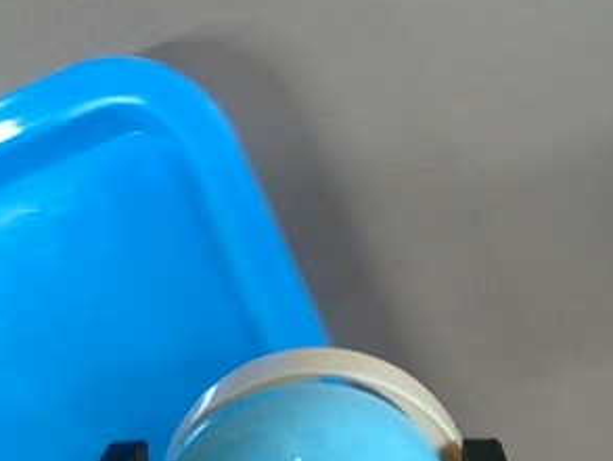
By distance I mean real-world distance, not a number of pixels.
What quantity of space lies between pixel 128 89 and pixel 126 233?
0.06 metres

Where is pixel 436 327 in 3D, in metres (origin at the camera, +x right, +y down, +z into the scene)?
(0.044, 0.033, 0.275)

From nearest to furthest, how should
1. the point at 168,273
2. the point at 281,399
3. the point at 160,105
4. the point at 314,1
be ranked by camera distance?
the point at 281,399 < the point at 160,105 < the point at 314,1 < the point at 168,273

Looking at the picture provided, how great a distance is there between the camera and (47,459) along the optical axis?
295 mm

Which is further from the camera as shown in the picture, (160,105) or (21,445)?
(21,445)

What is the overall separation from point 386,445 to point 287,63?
0.499 feet

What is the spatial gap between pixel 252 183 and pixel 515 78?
9.1 cm

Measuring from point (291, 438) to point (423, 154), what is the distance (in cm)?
14.3

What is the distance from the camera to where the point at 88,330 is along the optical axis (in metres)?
0.28

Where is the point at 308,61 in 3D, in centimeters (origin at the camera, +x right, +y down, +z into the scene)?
(0.1, -5.4, 25.9)

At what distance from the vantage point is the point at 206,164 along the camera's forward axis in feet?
0.78

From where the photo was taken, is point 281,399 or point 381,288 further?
point 381,288

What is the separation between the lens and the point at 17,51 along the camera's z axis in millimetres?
268

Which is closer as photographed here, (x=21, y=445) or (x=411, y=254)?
(x=411, y=254)

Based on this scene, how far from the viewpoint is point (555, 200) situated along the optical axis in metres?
0.26

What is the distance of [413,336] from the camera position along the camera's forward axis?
27.7 cm

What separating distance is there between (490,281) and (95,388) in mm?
140

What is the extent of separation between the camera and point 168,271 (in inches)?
10.86

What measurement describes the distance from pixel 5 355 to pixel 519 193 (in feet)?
0.60

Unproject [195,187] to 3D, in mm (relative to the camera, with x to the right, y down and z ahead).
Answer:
(-36, -14, 266)

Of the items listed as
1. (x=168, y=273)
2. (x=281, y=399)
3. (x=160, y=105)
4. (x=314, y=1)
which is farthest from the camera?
(x=168, y=273)

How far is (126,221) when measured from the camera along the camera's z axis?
27.3 cm

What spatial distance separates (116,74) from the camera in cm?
23.2
